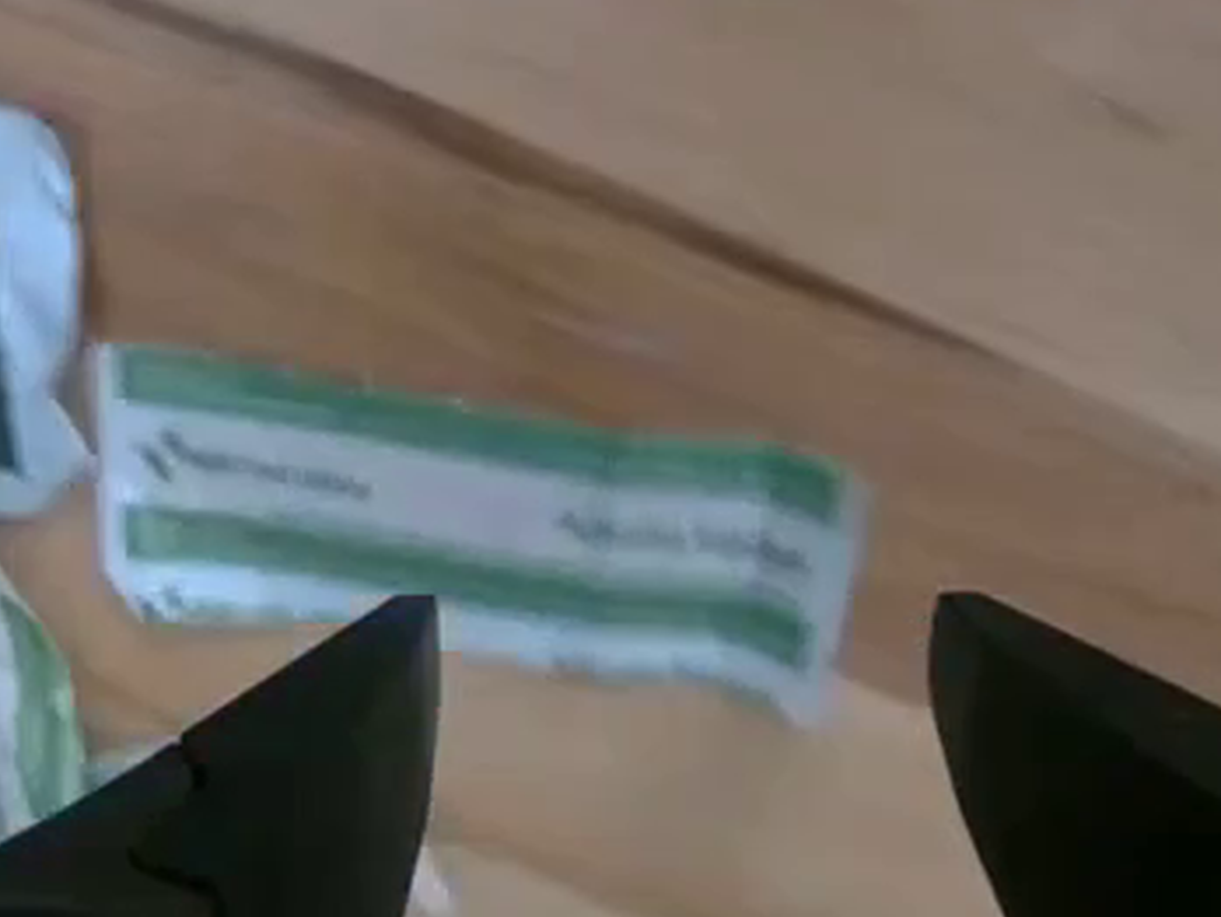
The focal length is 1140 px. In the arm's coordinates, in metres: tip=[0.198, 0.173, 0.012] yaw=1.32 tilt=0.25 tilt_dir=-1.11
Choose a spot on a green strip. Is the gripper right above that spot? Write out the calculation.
Green strip: at (166, 533)
Going straight down, the gripper lands at: (725, 509)
Offset right in the picture ≈ -0.068 m
Offset up in the picture ≈ -0.009 m
Picture right, in the arm's axes = (cos(yaw), sin(yaw)) = (cos(1.32), sin(1.32)) = (0.248, 0.969)
Picture up, in the arm's axes = (-sin(yaw), cos(yaw)) = (-0.969, 0.248)
Move = offset right * picture right + offset up * picture up = -0.068 * (0.248, 0.969) + (-0.009) * (-0.969, 0.248) = (-0.008, -0.068) m
New position = tip + move = (0.198, 0.173) + (-0.008, -0.068) = (0.190, 0.105) m
Length of the move = sqrt((-0.008)^2 + (-0.068)^2) = 0.068 m
Lined up (within 0.02 m)? 0.068 >= 0.02, so no
